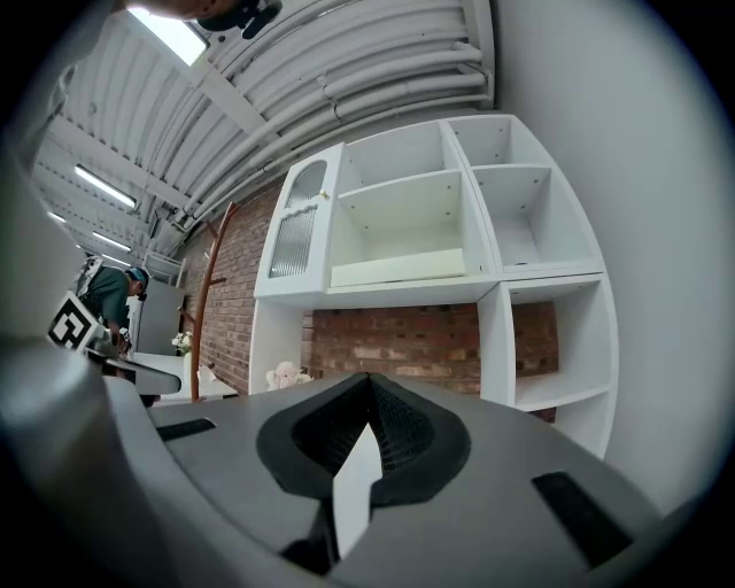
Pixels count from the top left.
Is the spot at (x=300, y=137) less than 47 centimeters away from where the picture was taken? no
What's the depth to the spot at (x=317, y=316)? Somewhere near 82.4 centimeters.
What's the camera depth reading for the spot at (x=370, y=221)? Somewhere near 65.4 centimeters.
